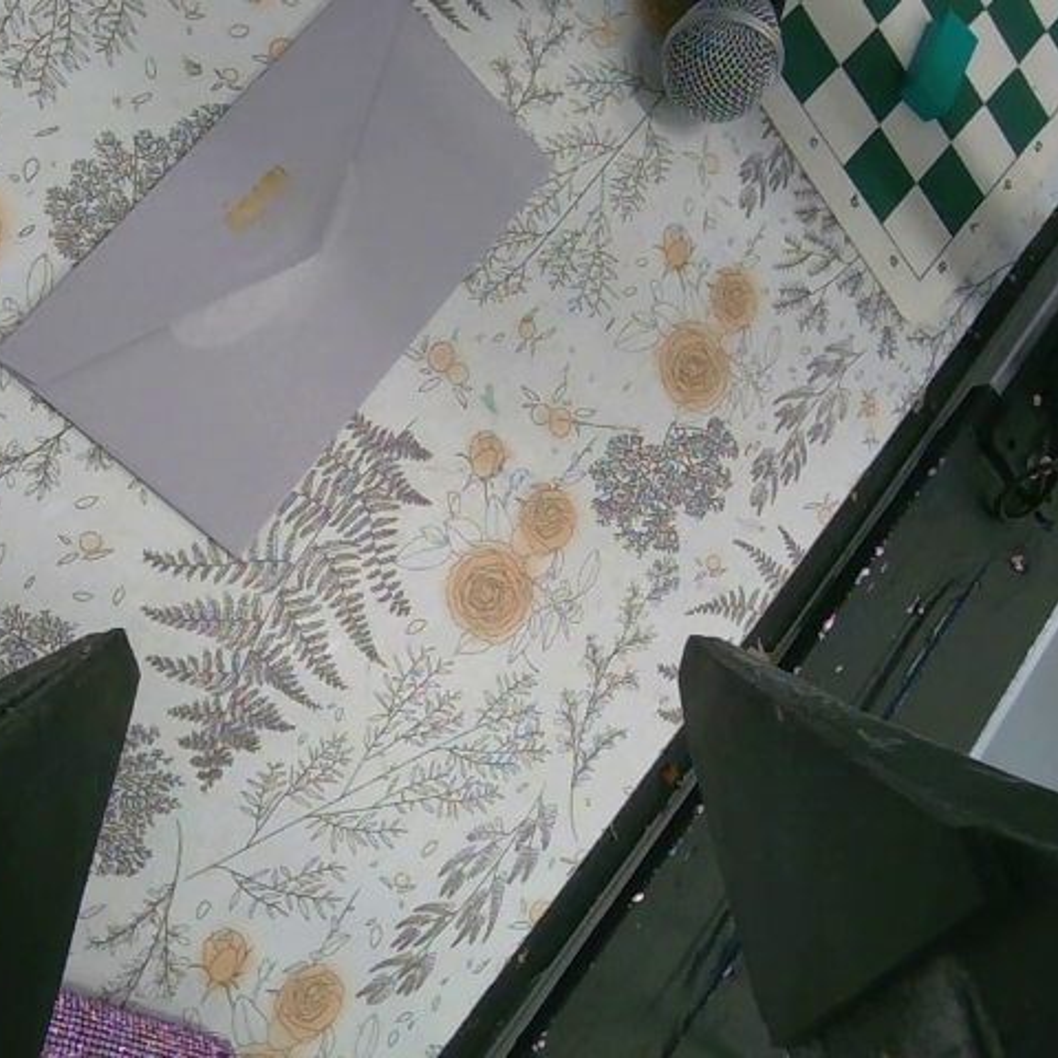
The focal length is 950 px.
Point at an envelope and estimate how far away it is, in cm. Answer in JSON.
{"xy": [210, 342], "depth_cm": 35.0}
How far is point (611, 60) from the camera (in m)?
0.425
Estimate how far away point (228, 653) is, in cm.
35.4
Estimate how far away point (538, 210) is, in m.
0.409
